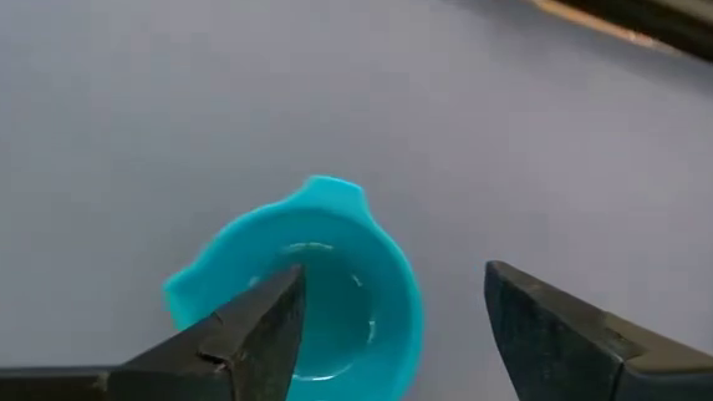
Operator: Does the extended centerline of the gripper come within 0.017 m of the teal-blue cup? Answer yes or no.
Robot: no
Operator: If we only count the gripper's forward direction, how far is the teal-blue cup from the fingertips? (Unit: m) Use a full sentence.
Robot: Along the tool axis, the teal-blue cup sits beyond the tool tip by 0.028 m.
